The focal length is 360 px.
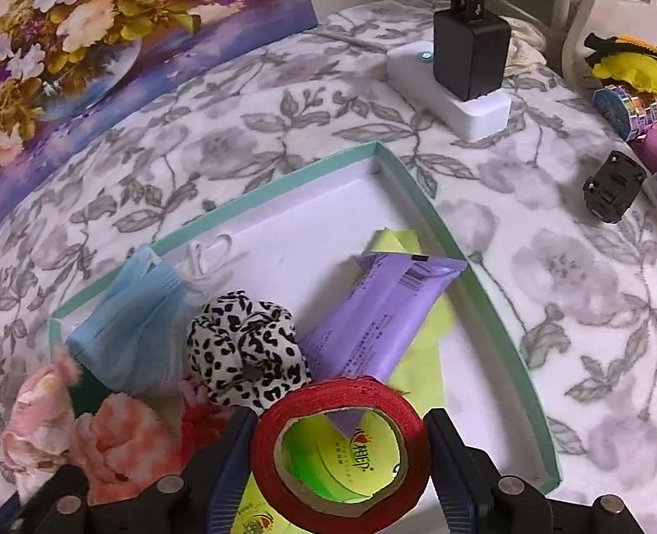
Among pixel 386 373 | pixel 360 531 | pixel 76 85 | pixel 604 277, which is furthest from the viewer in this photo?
pixel 76 85

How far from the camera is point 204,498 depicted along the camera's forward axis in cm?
6.5

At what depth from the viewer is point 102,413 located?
158 mm

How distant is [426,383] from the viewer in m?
0.17

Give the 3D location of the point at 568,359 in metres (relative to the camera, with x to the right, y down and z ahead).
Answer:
(0.139, 0.048, 0.171)

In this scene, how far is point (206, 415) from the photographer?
174 mm

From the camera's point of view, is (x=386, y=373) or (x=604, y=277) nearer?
(x=386, y=373)

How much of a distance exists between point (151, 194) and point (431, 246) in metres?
0.24

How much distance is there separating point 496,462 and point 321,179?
20.3 cm

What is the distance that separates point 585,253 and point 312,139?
218 mm

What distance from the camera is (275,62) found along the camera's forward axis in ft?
1.15

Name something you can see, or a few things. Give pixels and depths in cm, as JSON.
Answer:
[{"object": "red ribbon roll", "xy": [342, 464], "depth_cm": 14.8}, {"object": "leopard scrunchie", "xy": [245, 352], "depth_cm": 16.0}]

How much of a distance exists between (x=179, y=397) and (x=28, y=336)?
0.725 feet

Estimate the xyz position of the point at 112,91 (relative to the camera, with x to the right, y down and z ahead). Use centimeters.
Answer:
(-25.9, -22.5, 34.9)

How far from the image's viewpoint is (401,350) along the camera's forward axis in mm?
155

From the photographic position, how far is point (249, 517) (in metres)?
0.14

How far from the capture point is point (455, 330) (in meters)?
0.19

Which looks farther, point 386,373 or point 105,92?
point 105,92
